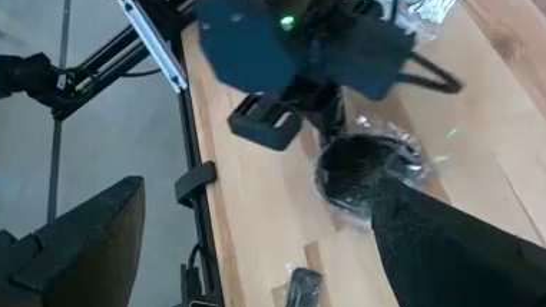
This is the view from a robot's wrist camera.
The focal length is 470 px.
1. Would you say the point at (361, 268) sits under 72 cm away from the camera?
Yes.
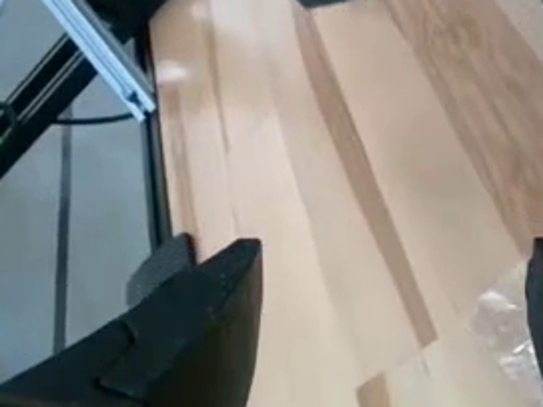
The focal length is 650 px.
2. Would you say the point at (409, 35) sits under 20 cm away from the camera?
No.
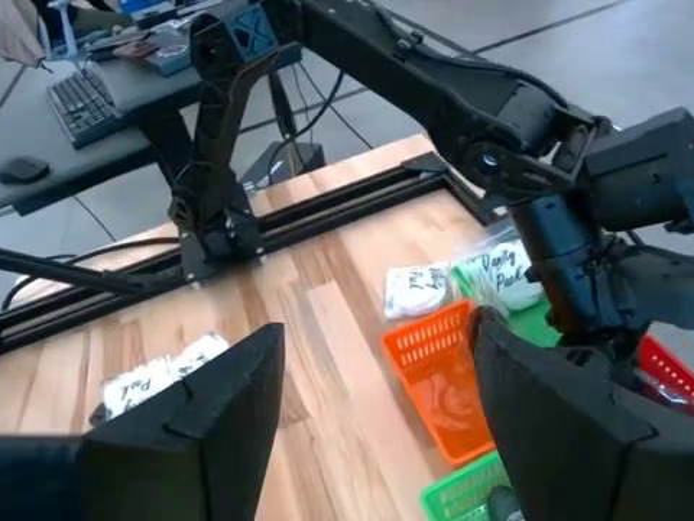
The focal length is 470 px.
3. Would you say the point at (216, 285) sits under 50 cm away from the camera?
No.
